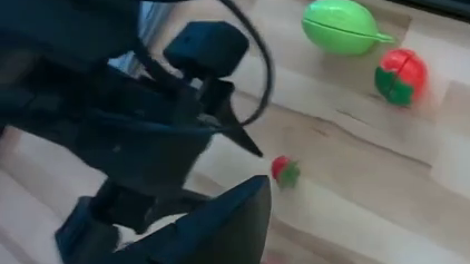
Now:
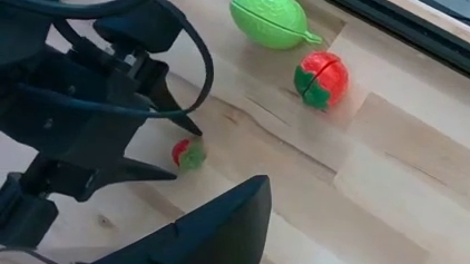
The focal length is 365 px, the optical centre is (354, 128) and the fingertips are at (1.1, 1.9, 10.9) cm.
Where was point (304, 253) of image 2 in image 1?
[413, 251]
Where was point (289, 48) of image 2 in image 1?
[364, 52]
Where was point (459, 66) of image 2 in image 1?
out of view
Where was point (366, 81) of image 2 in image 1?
[444, 69]
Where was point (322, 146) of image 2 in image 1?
[413, 142]
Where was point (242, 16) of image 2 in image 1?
[314, 30]
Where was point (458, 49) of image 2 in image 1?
out of view
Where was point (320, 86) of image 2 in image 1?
[402, 82]
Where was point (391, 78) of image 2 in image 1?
[469, 62]
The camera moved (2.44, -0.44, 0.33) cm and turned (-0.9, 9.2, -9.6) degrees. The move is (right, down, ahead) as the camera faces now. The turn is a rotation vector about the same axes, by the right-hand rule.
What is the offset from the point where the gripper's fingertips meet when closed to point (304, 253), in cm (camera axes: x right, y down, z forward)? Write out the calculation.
In image 1: (413, 251)
Lens distortion: small
Without the rotation = (413, 251) rotated by (0.9, -9.2, 9.6) degrees = (334, 247)
Shift in x = 334 - 304 = 30 px
Pixels from centre = 334 - 354 = -20 px
Depth = (focal length * move right - pixels from centre * move ahead) / shift = (365 * 2.44 - (-20) * 0.33) / 30 = (890.6 - (-6.6)) / 30 = 897.2 / 30 = 29.9 cm
Right of the camera = (x - centre x) * depth / focal length = (304 - 354) * 29.9 / 365 = -4.1 cm
Down from the camera = (y - centre y) * depth / focal length = (253 - 128) * 29.9 / 365 = 10.2 cm
From the fingertips = (right, down, depth) - fingertips = (-4.1, 10.2, 29.9) - (1.1, 1.9, 10.9) = (-5.2, 8.3, 19.0) cm
Would the fingertips close on that exact spot? no
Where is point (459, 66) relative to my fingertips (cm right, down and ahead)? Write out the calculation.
In image 1: out of view, so can't triangulate
Depth by eye ~ 30.4 cm
Right of the camera = (x - centre x) * depth / focal length = (459 - 354) * 30.4 / 365 = 8.7 cm
Down from the camera = (y - centre y) * depth / focal length = (66 - 128) * 30.4 / 365 = -5.2 cm
From the fingertips = (right, down, depth) - fingertips = (8.7, -5.2, 30.4) - (1.1, 1.9, 10.9) = (7.6, -7.1, 19.5) cm
Would the fingertips close on that exact spot? no
